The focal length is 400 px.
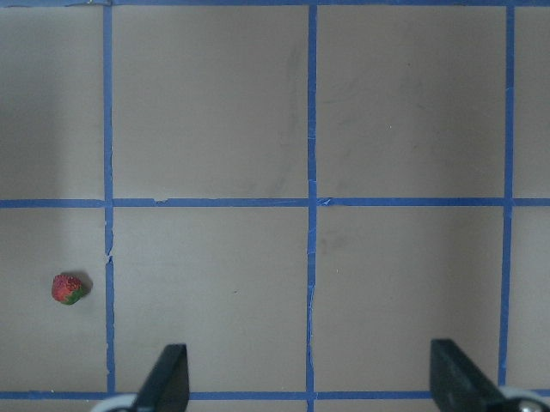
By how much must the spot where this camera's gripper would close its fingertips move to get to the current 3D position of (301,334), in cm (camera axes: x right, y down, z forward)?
(1.8, 9.7, 32.5)

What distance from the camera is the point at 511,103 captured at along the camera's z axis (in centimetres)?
47.2

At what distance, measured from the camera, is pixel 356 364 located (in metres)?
0.487

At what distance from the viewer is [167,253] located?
47.9 cm

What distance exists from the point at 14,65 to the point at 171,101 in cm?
19.0

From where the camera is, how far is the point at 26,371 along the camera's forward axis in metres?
0.485

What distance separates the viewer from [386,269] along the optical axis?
1.580 ft

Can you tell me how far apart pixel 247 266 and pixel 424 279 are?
0.215 metres

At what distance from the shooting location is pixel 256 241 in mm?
479

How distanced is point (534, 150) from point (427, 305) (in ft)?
0.740

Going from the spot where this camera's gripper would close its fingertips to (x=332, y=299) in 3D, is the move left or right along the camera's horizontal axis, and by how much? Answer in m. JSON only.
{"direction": "right", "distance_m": 0.055}

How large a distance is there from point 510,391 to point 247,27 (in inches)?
21.49

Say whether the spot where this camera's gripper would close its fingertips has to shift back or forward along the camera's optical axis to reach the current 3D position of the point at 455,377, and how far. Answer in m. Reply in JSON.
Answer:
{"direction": "back", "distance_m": 0.035}

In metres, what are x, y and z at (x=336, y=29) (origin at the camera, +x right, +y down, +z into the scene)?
(0.071, -0.209, 0.467)

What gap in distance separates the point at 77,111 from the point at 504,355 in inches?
23.39

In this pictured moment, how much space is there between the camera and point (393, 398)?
0.489 metres

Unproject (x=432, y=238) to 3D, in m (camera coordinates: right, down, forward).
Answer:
(0.188, 0.037, 0.480)

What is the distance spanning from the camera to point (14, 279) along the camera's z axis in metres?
0.478

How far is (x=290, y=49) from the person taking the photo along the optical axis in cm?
46.8

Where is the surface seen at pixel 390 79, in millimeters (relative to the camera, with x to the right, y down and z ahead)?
(135, -151, 470)

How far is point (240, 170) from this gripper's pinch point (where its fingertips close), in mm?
335

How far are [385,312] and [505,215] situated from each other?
187mm
